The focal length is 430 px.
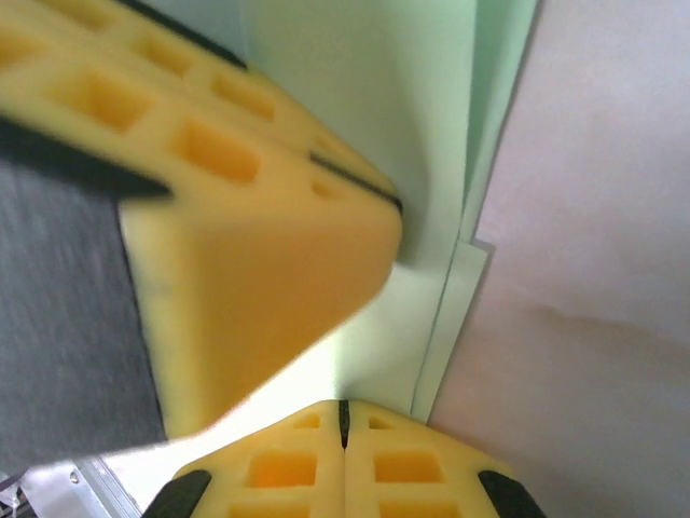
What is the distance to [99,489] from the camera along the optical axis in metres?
0.296

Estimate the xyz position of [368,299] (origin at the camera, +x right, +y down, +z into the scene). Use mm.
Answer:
(4, 6, 66)

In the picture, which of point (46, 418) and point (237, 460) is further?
point (237, 460)

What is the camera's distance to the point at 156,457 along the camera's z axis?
7.66 inches

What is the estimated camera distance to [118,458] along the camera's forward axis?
0.243m

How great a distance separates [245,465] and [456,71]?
0.065 m

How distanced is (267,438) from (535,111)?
65 millimetres

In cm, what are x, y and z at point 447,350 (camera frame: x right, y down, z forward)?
(1.7, 1.5, 7.1)

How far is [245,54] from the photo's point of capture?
0.252ft

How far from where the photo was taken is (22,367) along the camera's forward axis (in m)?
0.041

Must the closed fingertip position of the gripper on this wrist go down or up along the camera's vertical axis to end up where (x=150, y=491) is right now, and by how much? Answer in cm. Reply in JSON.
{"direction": "down", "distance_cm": 8.5}

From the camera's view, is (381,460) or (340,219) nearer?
(340,219)

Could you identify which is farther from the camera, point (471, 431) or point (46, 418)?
point (471, 431)

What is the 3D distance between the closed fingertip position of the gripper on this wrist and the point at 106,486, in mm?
277

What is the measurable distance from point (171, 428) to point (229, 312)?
1.8 cm

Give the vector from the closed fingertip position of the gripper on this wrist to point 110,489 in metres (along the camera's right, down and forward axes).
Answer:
(-0.158, 0.116, 0.188)

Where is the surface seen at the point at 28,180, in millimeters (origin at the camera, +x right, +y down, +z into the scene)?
(-22, -6, 30)

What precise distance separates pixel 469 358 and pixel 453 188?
0.028 meters

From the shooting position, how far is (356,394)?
9.0 centimetres

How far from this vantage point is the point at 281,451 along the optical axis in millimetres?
70

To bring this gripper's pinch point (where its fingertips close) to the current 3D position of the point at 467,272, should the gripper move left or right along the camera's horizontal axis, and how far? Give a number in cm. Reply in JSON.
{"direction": "right", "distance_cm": 1.8}

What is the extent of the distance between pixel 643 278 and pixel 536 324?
1.5cm

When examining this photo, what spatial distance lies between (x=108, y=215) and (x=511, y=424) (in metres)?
0.065

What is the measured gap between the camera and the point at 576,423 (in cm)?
6.1

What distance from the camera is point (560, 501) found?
6.7 centimetres
